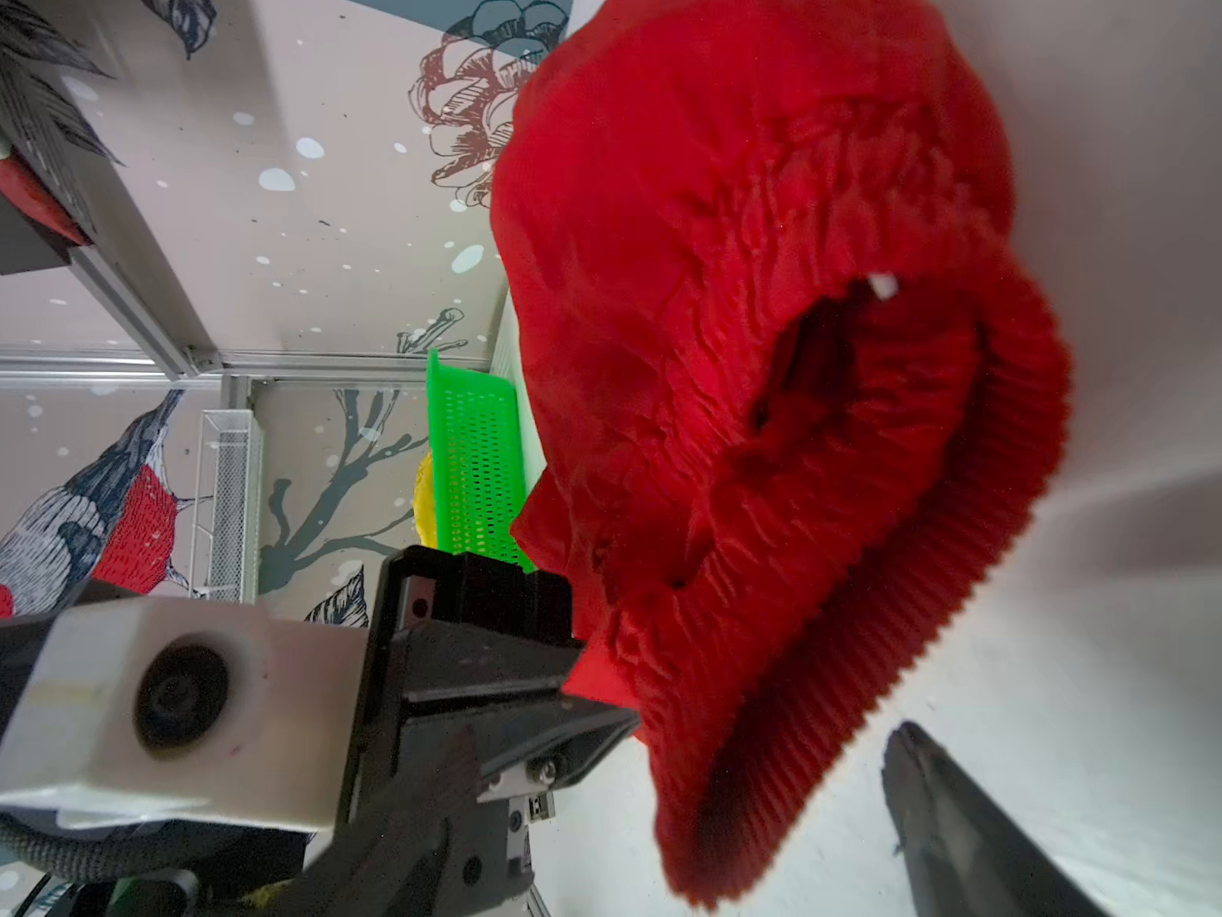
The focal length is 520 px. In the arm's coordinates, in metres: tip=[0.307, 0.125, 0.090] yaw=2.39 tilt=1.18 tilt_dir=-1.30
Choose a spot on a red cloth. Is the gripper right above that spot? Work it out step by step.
Red cloth: at (743, 227)
Going straight down, the gripper lands at: (961, 669)
Gap right in the image ~ 0.004 m
Gap up in the image ~ 0.090 m
Image right, in the arm's axes = (cos(yaw), sin(yaw)) = (cos(2.39), sin(2.39)) = (-0.731, 0.683)
Image up, in the arm's axes = (-sin(yaw), cos(yaw)) = (-0.683, -0.731)
Move = gap right * image right + gap up * image up = 0.004 * (-0.731, 0.683) + 0.090 * (-0.683, -0.731) = (-0.064, -0.063) m
New position = tip + move = (0.307, 0.125) + (-0.064, -0.063) = (0.243, 0.062) m
Length of the move = sqrt((-0.064)**2 + (-0.063)**2) = 0.090 m
Lined up (within 0.02 m)? 0.090 >= 0.02, so no
